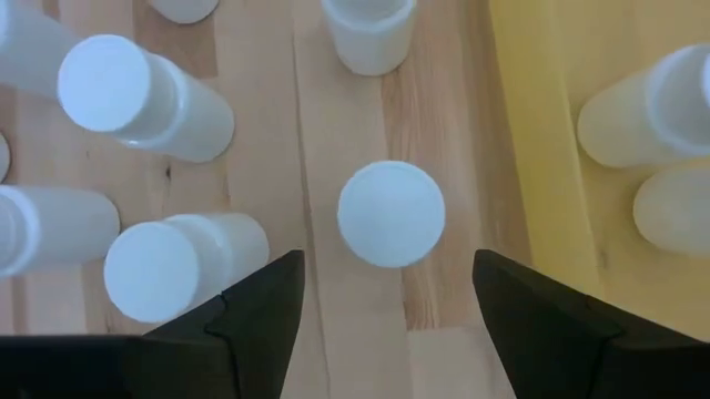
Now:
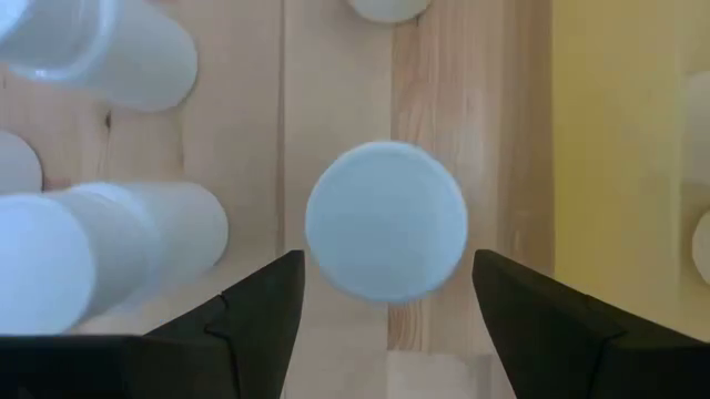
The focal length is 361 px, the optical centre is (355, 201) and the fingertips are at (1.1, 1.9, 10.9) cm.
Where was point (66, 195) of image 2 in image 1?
[171, 222]
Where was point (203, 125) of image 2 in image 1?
[242, 168]
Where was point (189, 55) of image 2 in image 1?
[228, 117]
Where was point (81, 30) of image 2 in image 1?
[171, 109]
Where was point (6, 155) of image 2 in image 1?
[96, 207]
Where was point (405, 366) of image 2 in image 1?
[424, 343]
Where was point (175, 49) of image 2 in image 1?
[220, 113]
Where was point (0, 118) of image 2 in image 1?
[84, 180]
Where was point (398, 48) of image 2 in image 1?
[386, 92]
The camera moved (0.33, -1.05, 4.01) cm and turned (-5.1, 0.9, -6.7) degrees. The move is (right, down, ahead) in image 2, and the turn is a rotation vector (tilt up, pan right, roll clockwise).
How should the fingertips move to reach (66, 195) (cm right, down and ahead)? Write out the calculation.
Match in image 1: (171, 222)
Lens distortion: small
With the camera's turn undone = (171, 222) rotated by (5.1, -0.9, 6.7) degrees = (164, 168)
Disparity in x = 164 - 66 = 98 px
Pixels from centre = 164 - 355 = -191 px
Depth = (focal length * move right - pixels from centre * move ahead) / disparity = (361 * 0.33 - (-191) * 4.01) / 98 = (119.13 - (-765.91)) / 98 = 885.04 / 98 = 9.0 cm
Right of the camera: about -7.4 cm
Down from the camera: about -0.1 cm
From the fingertips = (right, down, depth) - fingertips = (-7.4, -0.1, 9.0) - (1.1, 1.9, 10.9) = (-8.5, -2.0, -1.9) cm
Between the fingers? no
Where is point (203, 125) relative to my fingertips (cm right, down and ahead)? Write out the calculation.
Match in image 1: (242, 168)
Lens distortion: small
With the camera's turn undone = (242, 168) rotated by (5.1, -0.9, 6.7) degrees = (241, 121)
Disparity in x = 241 - 203 = 38 px
Pixels from centre = 241 - 355 = -114 px
Depth = (focal length * move right - pixels from centre * move ahead) / disparity = (361 * 0.33 - (-114) * 4.01) / 38 = (119.13 - (-457.14)) / 38 = 576.27 / 38 = 15.2 cm
Right of the camera = (x - centre x) * depth / focal length = (203 - 355) * 15.2 / 361 = -6.4 cm
Down from the camera = (y - centre y) * depth / focal length = (125 - 201) * 15.2 / 361 = -3.2 cm
From the fingertips = (right, down, depth) - fingertips = (-6.4, -3.2, 15.2) - (1.1, 1.9, 10.9) = (-7.5, -5.1, 4.3) cm
Between the fingers? no
